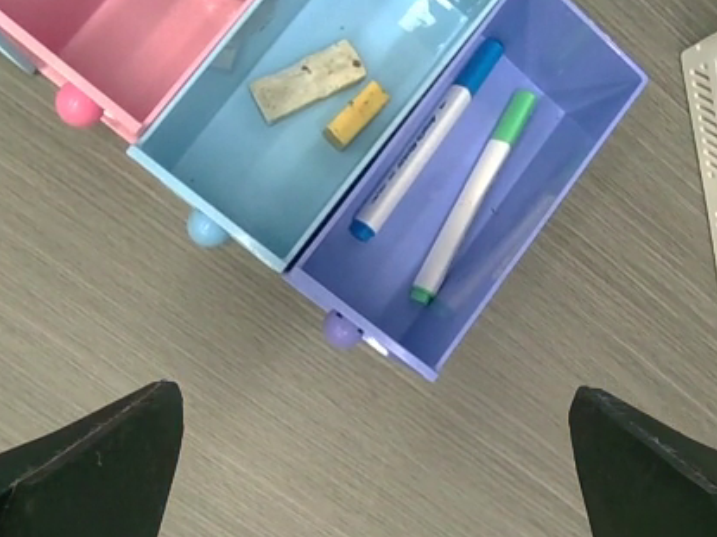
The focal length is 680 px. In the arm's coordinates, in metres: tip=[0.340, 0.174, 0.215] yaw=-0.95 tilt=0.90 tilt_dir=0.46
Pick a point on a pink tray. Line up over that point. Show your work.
Pink tray: at (111, 4)
Going straight down, the gripper lands at: (302, 352)
Gap right in the image ≈ -0.093 m
Gap up in the image ≈ 0.166 m
Image right, in the arm's axes = (cos(yaw), sin(yaw)) = (cos(-0.95), sin(-0.95)) = (0.582, -0.813)
Image up, in the arm's axes = (-sin(yaw), cos(yaw)) = (0.813, 0.582)
Move = gap right · image right + gap up · image up = -0.093 · (0.582, -0.813) + 0.166 · (0.813, 0.582) = (0.081, 0.172) m
Goal = tip + move = (0.340, 0.174) + (0.081, 0.172) = (0.421, 0.346) m
Length of the move = √(0.081² + 0.172²) = 0.190 m
Lined up before the move (within 0.02 m)? 0.190 ≥ 0.02, so no
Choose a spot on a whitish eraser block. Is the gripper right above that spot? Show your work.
Whitish eraser block: at (334, 69)
Going straight down, the gripper lands at: (302, 352)
Gap right in the image ≈ 0.012 m
Gap up in the image ≈ 0.138 m
Image right, in the arm's axes = (cos(yaw), sin(yaw)) = (cos(-0.95), sin(-0.95)) = (0.582, -0.813)
Image up, in the arm's axes = (-sin(yaw), cos(yaw)) = (0.813, 0.582)
Move = gap right · image right + gap up · image up = 0.012 · (0.582, -0.813) + 0.138 · (0.813, 0.582) = (0.119, 0.071) m
Goal = tip + move = (0.340, 0.174) + (0.119, 0.071) = (0.459, 0.245) m
Length of the move = √(0.119² + 0.071²) = 0.139 m
Lined up (within 0.02 m)? 0.139 ≥ 0.02, so no
